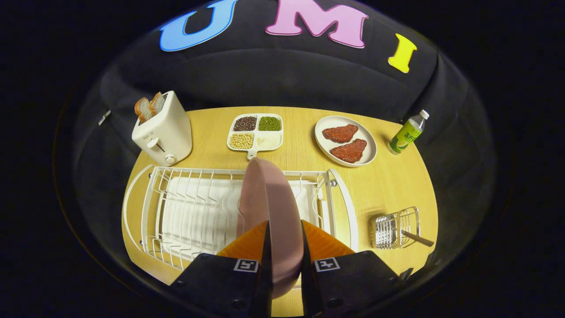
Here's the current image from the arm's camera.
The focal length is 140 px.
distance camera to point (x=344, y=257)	0.064 meters
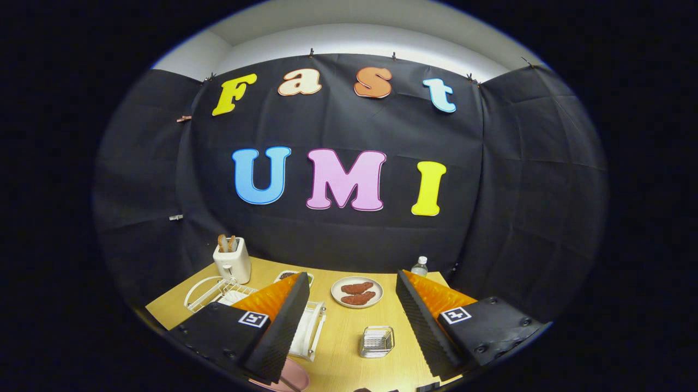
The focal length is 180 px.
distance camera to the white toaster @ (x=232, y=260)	0.515 meters
